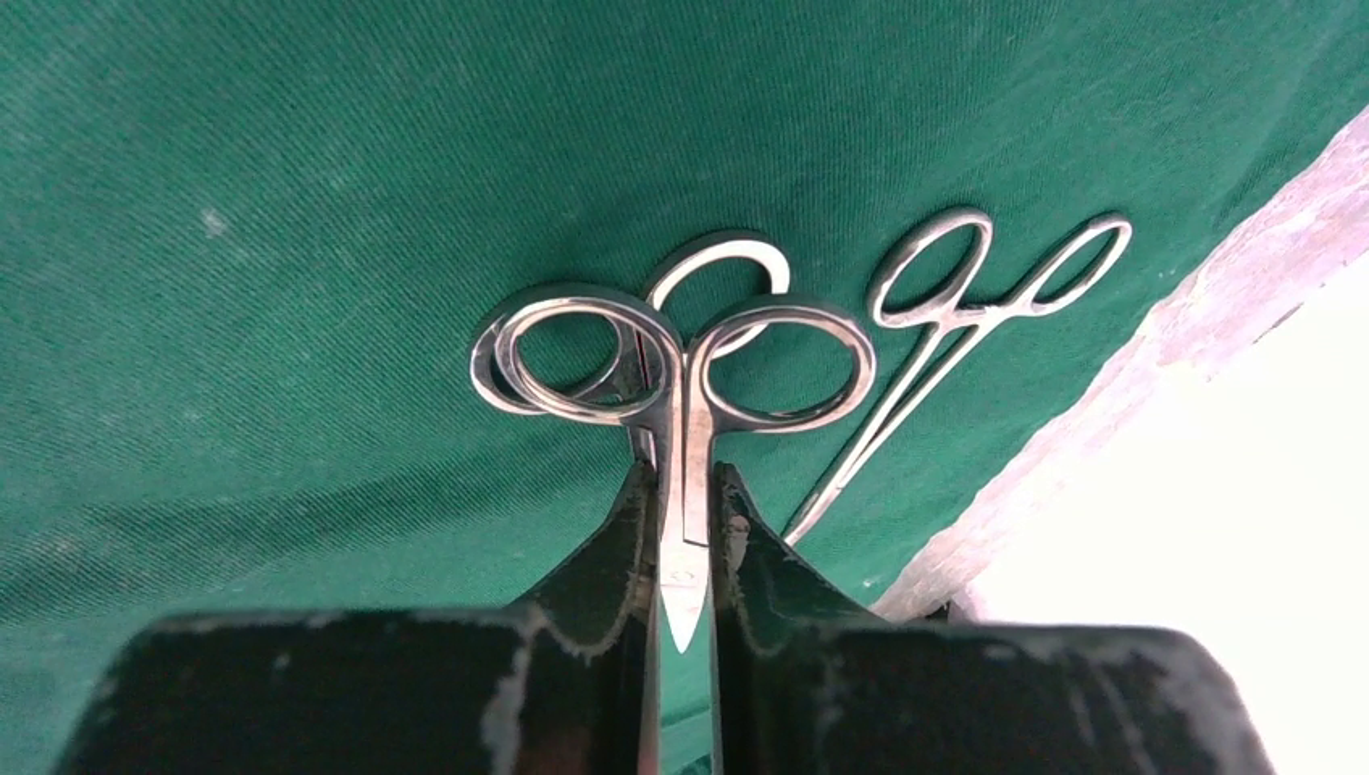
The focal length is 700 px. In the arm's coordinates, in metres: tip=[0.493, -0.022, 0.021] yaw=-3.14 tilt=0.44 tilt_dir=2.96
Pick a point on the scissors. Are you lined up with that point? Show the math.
Scissors: pixel (948, 315)
Going straight down, the gripper lands at: (676, 458)
Error right in the picture ≈ 0.061 m
Error up in the picture ≈ 0.022 m
Picture right, in the arm's axes = (cos(yaw), sin(yaw)) = (cos(-3.14), sin(-3.14)) = (-1.000, -0.002)
Picture up, in the arm's axes = (-sin(yaw), cos(yaw)) = (0.002, -1.000)
Move = error right * picture right + error up * picture up = 0.061 * (-1.000, -0.002) + 0.022 * (0.002, -1.000) = (-0.061, -0.022) m
Target = tip + move = (0.493, -0.022) + (-0.061, -0.022) = (0.432, -0.044) m
Length of the move = sqrt((-0.061)^2 + (-0.022)^2) = 0.065 m
Lined up (within 0.02 m)? 0.065 >= 0.02, so no
